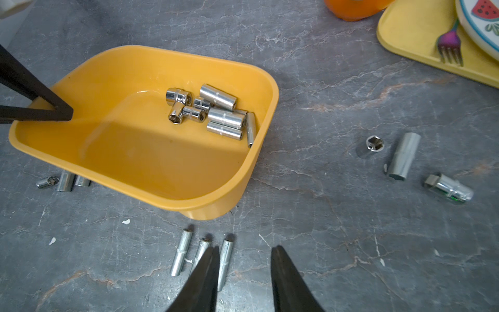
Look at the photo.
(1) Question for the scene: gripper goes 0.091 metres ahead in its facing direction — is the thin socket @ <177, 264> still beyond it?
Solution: no
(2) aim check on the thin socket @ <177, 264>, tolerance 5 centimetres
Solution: no
